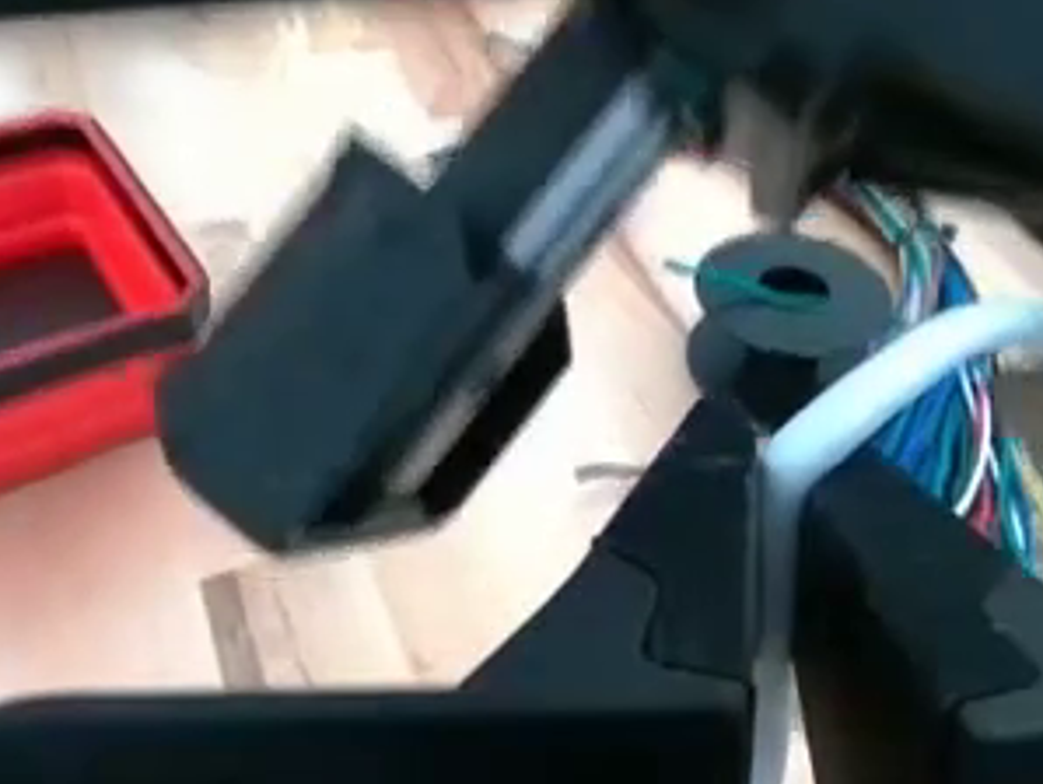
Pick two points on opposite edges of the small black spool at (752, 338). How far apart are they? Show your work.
Actual size ≈ 7.0 cm
Endpoints: (701, 390), (842, 249)
Apparent size = sqrt((842 - 701)^2 + (390 - 249)^2) = 199 px
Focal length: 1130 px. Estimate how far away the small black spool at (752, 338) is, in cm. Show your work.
Depth = focal length * actual size / apparent size = 1130 * 7.0 / 199 = 39.7 cm
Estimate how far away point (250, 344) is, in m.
0.10
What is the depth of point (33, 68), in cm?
47.9
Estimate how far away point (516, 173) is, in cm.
11.7
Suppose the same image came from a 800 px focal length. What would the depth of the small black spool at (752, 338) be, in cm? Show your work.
Depth = focal length * actual size / apparent size = 800 * 7.0 / 199 = 28.1 cm
